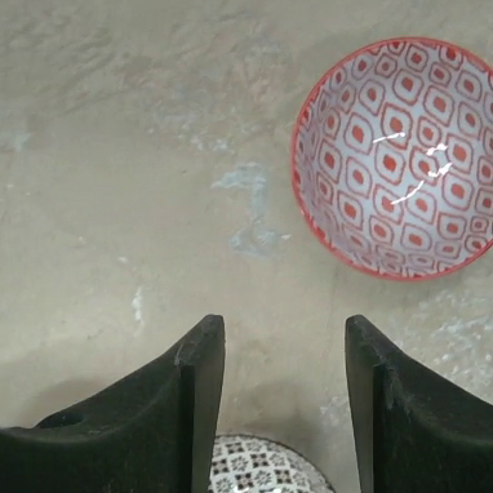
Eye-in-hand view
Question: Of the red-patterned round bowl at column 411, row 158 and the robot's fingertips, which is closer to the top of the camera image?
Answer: the red-patterned round bowl at column 411, row 158

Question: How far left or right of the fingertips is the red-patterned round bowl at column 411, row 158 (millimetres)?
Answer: right 73mm

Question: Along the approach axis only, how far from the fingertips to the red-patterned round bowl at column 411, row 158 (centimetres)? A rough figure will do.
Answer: about 15cm

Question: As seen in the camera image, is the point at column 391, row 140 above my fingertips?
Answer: yes

